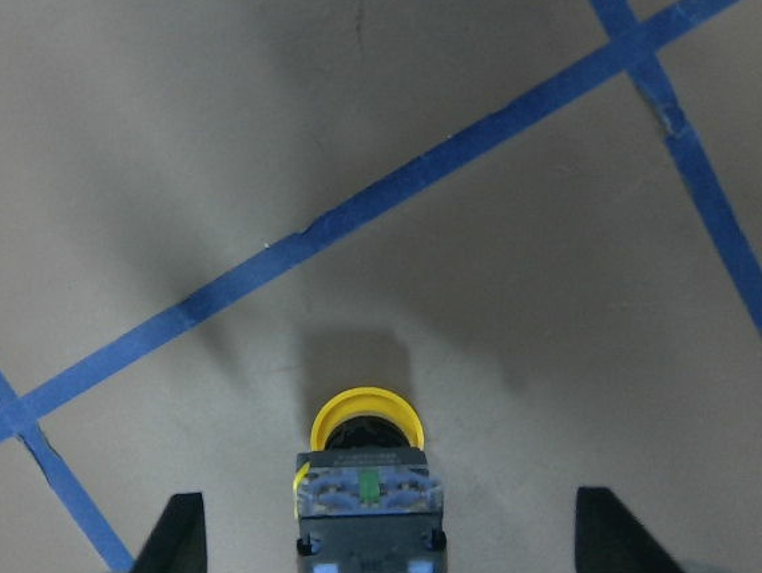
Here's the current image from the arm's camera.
The fingertips will meet the yellow cap after a gripper-frame move of zero centimetres to the left, one centimetre up and five centimetres forward.
